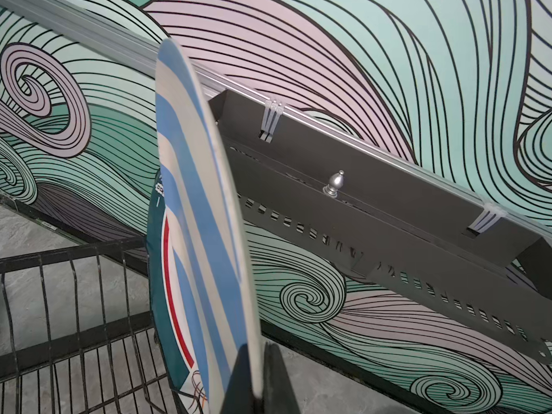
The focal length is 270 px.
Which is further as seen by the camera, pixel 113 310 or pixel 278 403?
pixel 113 310

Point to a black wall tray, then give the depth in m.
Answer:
(405,237), 0.230 m

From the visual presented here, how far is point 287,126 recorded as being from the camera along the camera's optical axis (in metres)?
0.33

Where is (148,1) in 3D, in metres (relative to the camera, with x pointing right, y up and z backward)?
(-0.157, 0.235, -0.319)

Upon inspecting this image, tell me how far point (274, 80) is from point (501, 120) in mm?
255

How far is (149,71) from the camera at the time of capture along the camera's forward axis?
1.063ft

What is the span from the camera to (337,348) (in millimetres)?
587

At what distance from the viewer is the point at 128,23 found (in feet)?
1.10

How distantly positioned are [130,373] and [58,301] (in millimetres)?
176

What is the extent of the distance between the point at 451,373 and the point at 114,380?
0.60 m

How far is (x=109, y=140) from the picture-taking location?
1.445ft

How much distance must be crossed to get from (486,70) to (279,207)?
0.26 metres

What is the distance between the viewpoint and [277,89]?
13.52 inches

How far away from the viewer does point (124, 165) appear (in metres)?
0.46

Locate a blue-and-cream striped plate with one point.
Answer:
(195, 215)

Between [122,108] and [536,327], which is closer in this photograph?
[536,327]

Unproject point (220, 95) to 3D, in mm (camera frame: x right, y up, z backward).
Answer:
(-63, 119, -303)

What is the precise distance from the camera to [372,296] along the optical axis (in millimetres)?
498

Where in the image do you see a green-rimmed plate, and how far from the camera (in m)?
(169,320), 0.234 m

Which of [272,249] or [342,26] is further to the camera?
[272,249]
